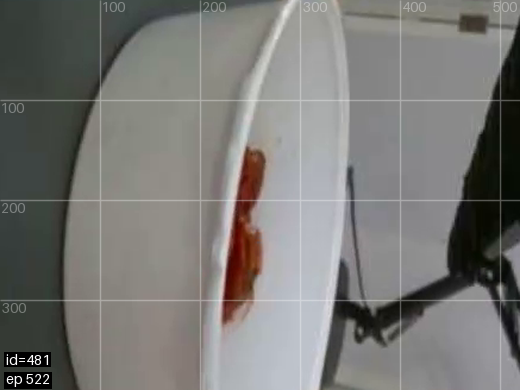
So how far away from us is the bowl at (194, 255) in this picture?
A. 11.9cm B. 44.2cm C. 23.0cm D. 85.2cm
C
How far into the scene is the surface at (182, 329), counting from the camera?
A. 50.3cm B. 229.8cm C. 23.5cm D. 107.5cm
C
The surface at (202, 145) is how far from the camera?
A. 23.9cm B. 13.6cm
A
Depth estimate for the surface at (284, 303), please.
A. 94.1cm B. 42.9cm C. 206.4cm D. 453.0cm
B
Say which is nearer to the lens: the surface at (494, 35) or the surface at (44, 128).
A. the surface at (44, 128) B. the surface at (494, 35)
A
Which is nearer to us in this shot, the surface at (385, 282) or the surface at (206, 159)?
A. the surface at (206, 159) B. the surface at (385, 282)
A
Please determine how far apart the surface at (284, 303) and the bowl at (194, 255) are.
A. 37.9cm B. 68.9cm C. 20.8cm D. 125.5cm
C
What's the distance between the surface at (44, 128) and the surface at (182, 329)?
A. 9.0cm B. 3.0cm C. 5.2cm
A
